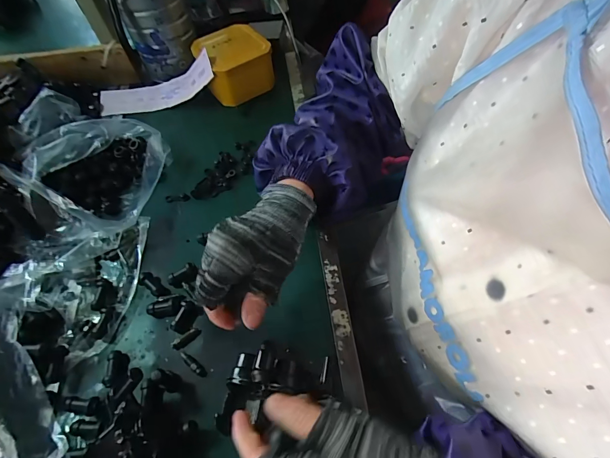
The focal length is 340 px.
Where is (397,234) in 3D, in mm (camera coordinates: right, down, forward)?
(84, 5, 307)

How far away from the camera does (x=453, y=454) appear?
0.601 ft

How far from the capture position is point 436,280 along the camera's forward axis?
9.64 inches

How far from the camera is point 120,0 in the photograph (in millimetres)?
465

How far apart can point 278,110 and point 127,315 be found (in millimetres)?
375

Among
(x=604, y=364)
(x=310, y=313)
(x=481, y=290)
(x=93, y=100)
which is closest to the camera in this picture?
(x=604, y=364)

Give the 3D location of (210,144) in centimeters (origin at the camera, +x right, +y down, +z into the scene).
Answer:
(-13.3, -11.9, 48.1)

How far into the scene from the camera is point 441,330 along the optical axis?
0.807ft

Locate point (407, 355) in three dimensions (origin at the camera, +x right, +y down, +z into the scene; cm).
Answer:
(10.7, 13.3, 35.7)

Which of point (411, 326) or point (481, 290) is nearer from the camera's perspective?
point (481, 290)

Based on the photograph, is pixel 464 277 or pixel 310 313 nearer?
pixel 464 277

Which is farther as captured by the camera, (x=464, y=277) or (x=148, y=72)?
(x=148, y=72)

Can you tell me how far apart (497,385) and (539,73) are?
184 millimetres

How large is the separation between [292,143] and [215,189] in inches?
7.26

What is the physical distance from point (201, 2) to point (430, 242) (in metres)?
0.735

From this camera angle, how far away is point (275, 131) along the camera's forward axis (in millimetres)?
311

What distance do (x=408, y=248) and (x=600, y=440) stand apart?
158mm

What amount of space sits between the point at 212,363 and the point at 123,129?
1.076 ft

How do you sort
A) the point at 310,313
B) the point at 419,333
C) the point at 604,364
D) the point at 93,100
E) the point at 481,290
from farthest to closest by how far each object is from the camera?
the point at 93,100 > the point at 310,313 > the point at 419,333 > the point at 481,290 > the point at 604,364

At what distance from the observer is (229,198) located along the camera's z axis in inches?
17.23

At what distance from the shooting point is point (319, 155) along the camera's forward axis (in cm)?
29.7

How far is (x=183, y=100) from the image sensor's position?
532mm

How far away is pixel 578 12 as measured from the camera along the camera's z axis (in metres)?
0.170
